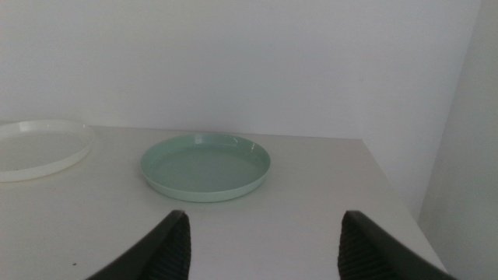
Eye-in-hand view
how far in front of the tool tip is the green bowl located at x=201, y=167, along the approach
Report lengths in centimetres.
38.1
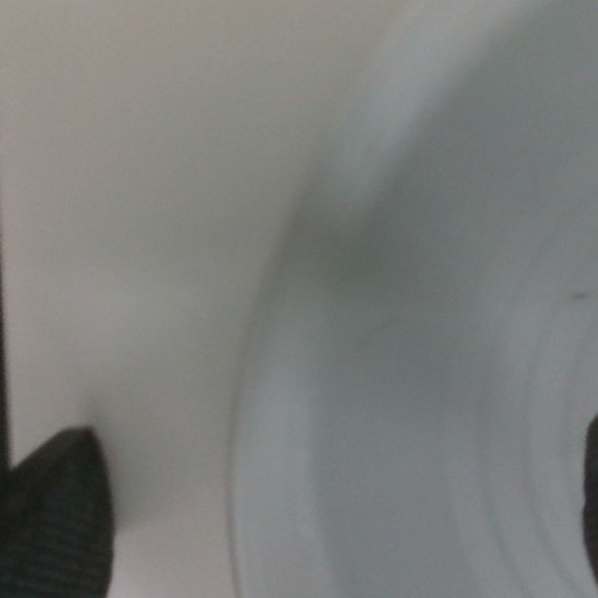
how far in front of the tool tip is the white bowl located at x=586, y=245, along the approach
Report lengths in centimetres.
3.0
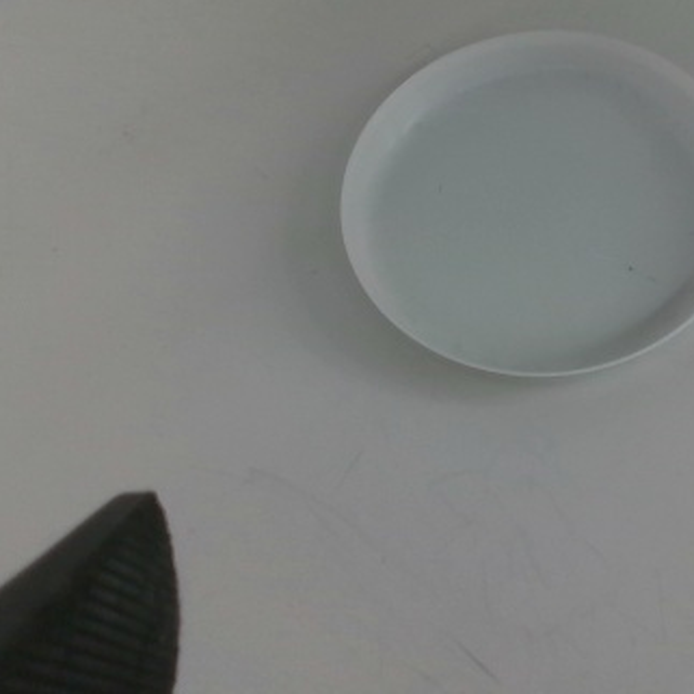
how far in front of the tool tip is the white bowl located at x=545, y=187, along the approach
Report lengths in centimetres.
36.8
